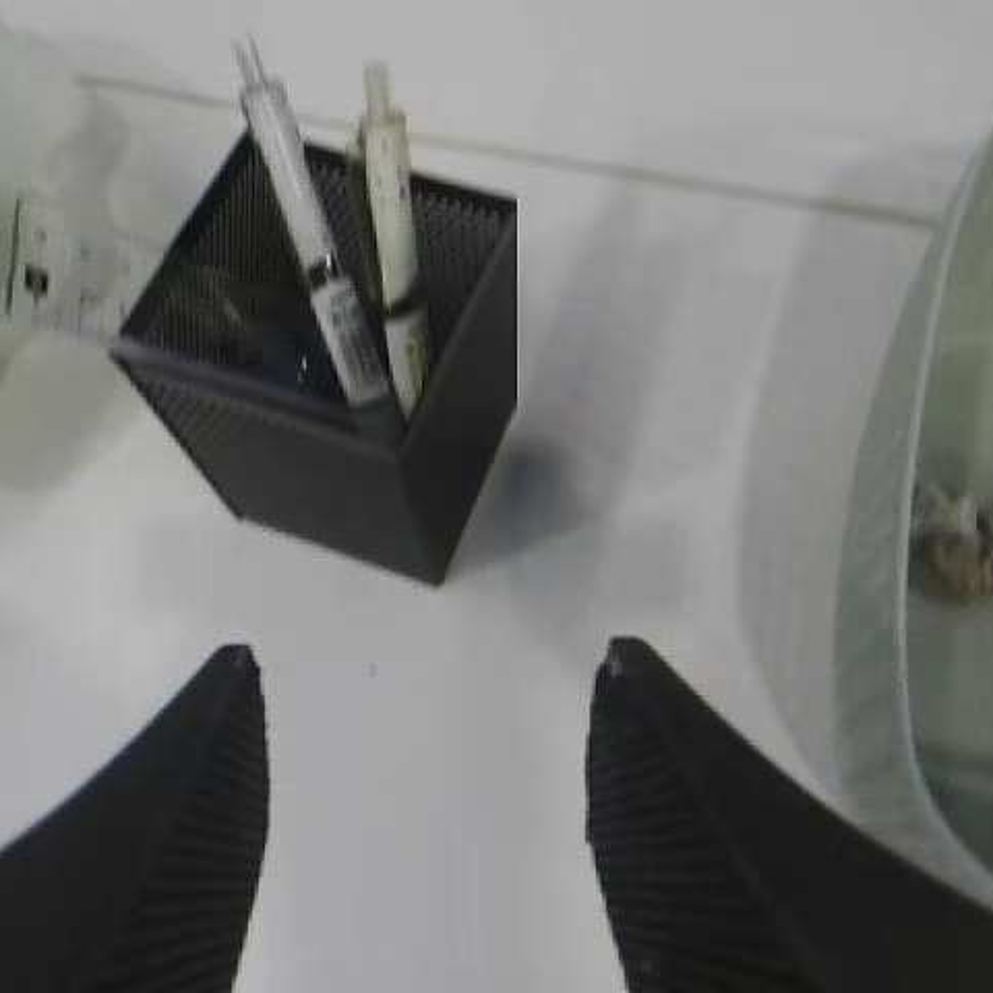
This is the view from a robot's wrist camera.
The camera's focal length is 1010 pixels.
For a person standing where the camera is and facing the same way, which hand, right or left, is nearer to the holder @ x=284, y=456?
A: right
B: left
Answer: B
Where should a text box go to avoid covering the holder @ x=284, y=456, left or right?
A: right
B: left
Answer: A
